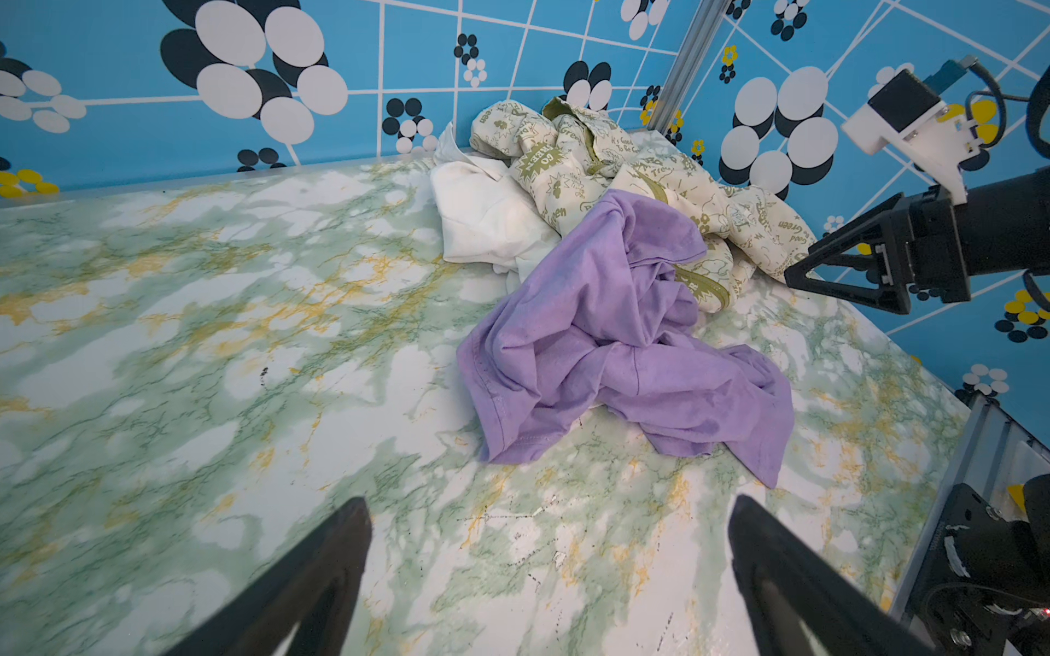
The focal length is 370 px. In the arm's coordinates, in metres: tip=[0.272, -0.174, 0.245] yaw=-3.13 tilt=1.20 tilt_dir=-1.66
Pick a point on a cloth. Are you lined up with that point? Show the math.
Cloth: pixel (602, 351)
Spot straight below the gripper: (462, 602)
Gap right in the image ≈ 0.095 m
Gap up in the image ≈ 0.166 m
Image right, in the arm's axes = (cos(yaw), sin(yaw)) = (cos(-3.13), sin(-3.13)) = (-1.000, -0.012)
Image up, in the arm's axes = (-sin(yaw), cos(yaw)) = (0.012, -1.000)
Move = gap right × image right + gap up × image up = 0.095 × (-1.000, -0.012) + 0.166 × (0.012, -1.000) = (-0.093, -0.167) m
Goal = tip + move = (0.272, -0.174) + (-0.093, -0.167) = (0.179, -0.341) m
Distance to move = √((-0.093)² + (-0.167)²) = 0.191 m
Lined up (within 0.02 m)? 0.191 ≥ 0.02, so no
